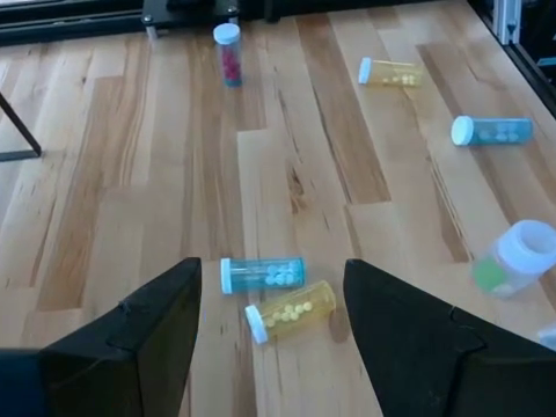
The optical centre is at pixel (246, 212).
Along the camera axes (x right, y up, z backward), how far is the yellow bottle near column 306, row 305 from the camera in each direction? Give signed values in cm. (4.4, -6.8, -27.4)
